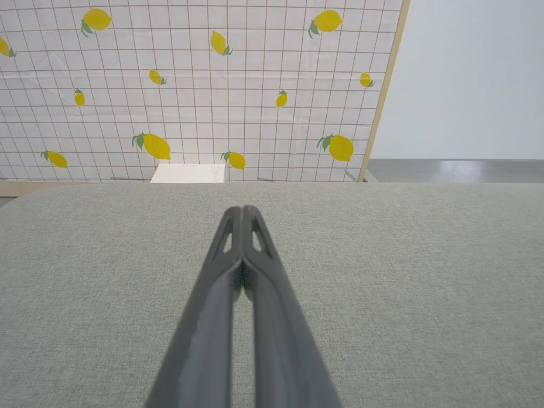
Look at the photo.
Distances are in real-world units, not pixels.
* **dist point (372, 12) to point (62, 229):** 0.873 m
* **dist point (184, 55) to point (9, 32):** 0.486 m
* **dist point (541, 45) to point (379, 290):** 1.271 m
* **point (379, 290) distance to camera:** 0.279 m
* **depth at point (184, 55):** 0.762 m
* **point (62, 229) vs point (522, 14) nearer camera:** Point (62, 229)
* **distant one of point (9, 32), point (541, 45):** Point (541, 45)
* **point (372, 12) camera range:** 0.771 m
